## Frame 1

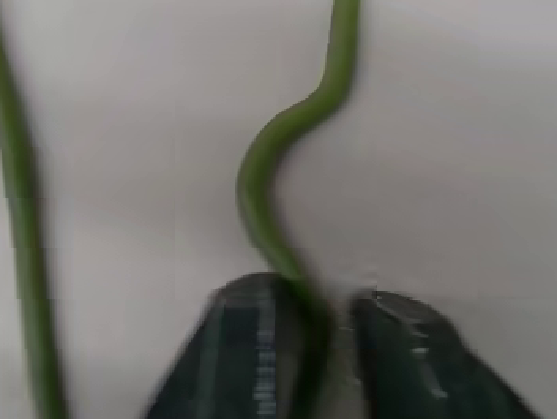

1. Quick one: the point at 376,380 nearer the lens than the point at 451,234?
Yes.
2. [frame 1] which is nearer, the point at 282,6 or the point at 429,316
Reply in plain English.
Of the point at 282,6 and the point at 429,316, the one in front from the camera's view is the point at 429,316.
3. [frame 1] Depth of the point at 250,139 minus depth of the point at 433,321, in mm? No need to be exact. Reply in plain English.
Along the optical axis, the point at 250,139 is offset behind the point at 433,321 by 33mm.
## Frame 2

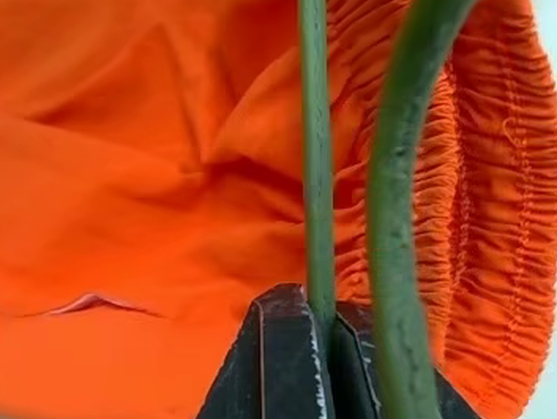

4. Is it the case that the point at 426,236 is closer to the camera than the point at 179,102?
Yes.
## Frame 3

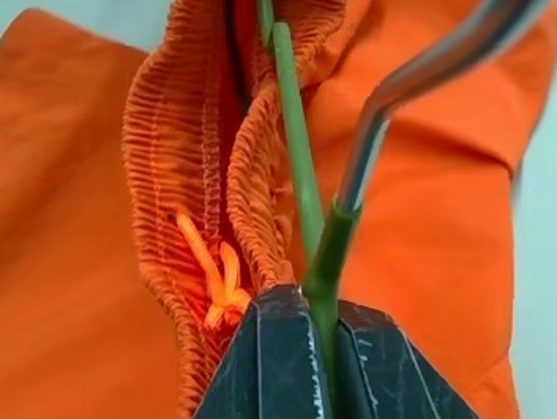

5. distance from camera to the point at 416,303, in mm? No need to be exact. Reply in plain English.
The camera sees the point at 416,303 at a depth of 195mm.
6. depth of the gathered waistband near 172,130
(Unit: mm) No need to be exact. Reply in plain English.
The range from the camera to the gathered waistband near 172,130 is 155mm.
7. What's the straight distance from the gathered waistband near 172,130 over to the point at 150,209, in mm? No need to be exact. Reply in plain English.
A straight line from the gathered waistband near 172,130 to the point at 150,209 would be 21mm long.
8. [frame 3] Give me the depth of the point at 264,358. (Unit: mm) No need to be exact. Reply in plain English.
Measured from the camera, the point at 264,358 is 69mm away.
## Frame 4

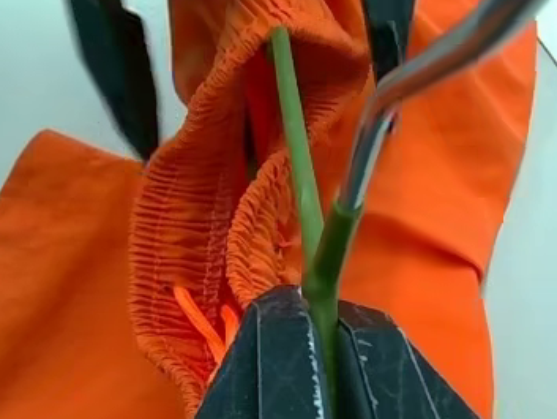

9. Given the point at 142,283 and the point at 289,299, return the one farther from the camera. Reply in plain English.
Of the point at 142,283 and the point at 289,299, the one farther from the camera is the point at 142,283.
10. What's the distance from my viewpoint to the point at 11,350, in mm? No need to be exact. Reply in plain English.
The depth of the point at 11,350 is 235mm.
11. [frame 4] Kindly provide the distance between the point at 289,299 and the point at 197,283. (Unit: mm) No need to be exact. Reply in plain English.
Straight-line distance, the point at 289,299 to the point at 197,283: 82mm.
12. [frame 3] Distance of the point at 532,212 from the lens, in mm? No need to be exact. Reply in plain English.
Seen from the camera, the point at 532,212 lies at a depth of 226mm.
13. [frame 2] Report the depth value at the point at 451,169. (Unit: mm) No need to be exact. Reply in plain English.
Seen from the camera, the point at 451,169 lies at a depth of 112mm.
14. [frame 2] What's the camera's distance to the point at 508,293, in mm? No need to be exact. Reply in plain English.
The distance between the lens and the point at 508,293 is 114mm.
